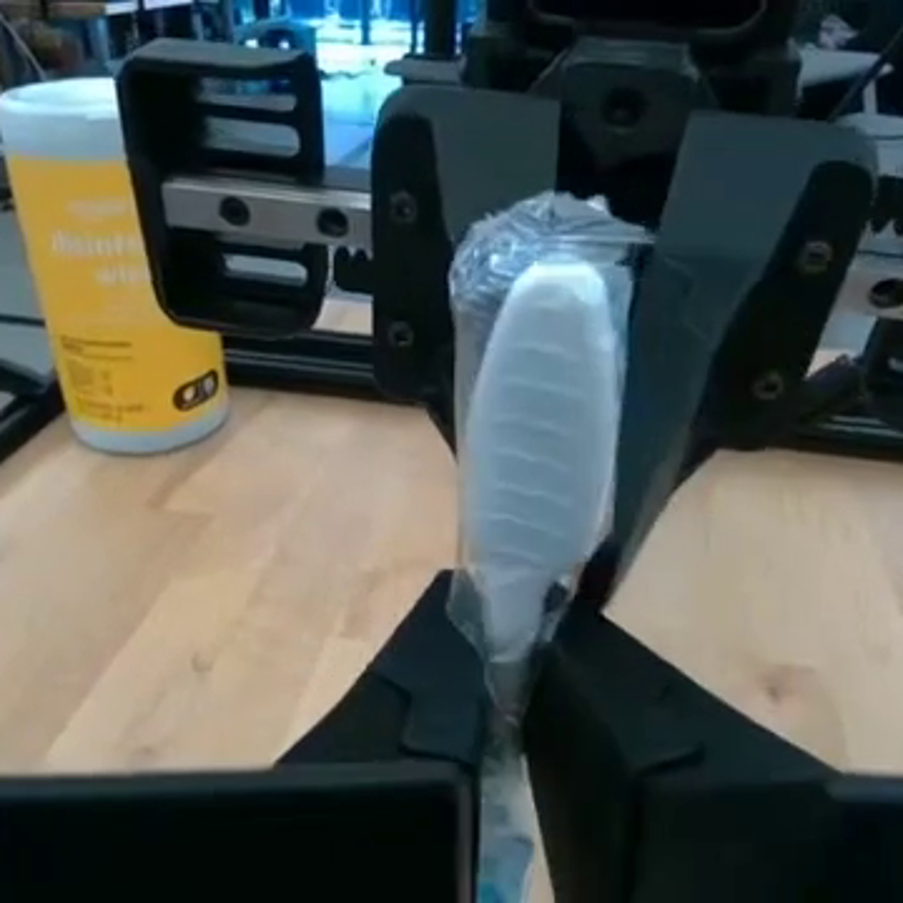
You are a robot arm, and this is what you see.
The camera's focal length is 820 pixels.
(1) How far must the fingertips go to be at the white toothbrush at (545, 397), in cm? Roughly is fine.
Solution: 4 centimetres
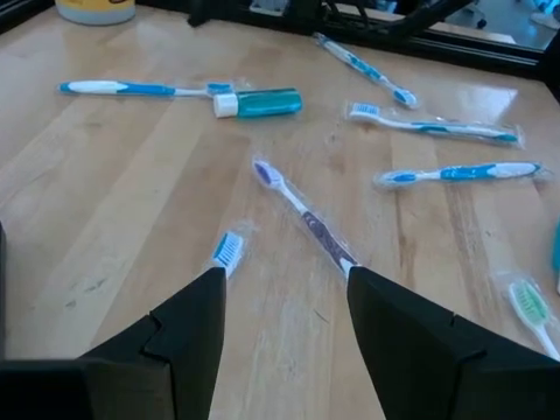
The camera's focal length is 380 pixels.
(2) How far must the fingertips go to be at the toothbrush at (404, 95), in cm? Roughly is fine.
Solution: 41 centimetres
